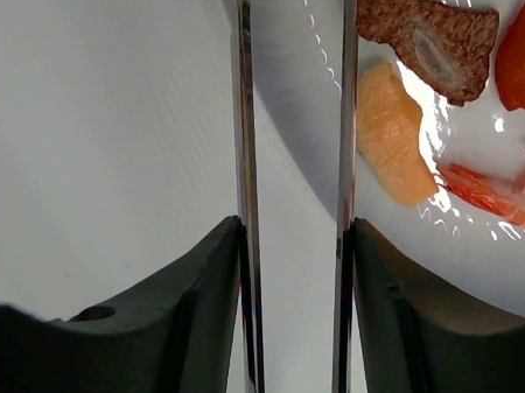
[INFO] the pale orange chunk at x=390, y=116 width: 3.1 centimeters
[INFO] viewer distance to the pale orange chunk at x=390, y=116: 22.6 centimeters
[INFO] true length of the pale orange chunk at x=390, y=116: 7.7 centimeters
